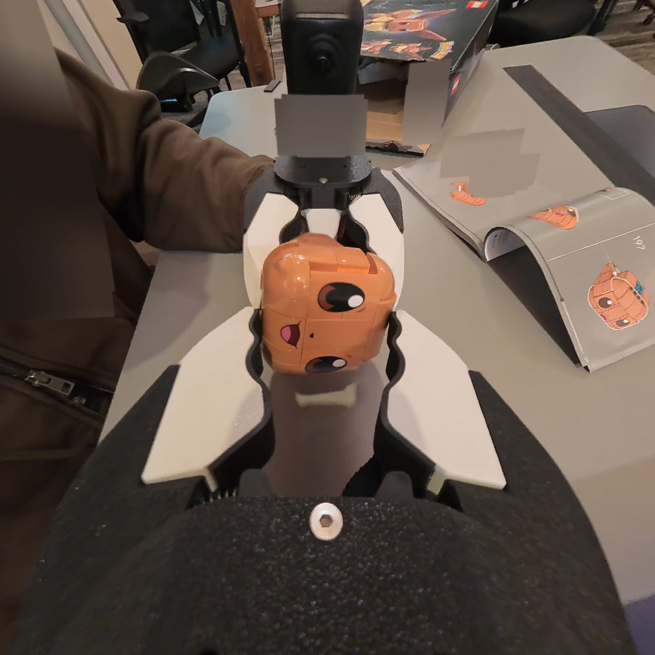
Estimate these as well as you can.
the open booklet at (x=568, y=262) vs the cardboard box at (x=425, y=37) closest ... The open booklet
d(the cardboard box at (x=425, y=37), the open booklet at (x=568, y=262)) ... 42.9 cm
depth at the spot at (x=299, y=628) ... 3.9 cm
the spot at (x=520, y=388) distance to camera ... 23.0 cm
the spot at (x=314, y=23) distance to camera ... 14.4 cm
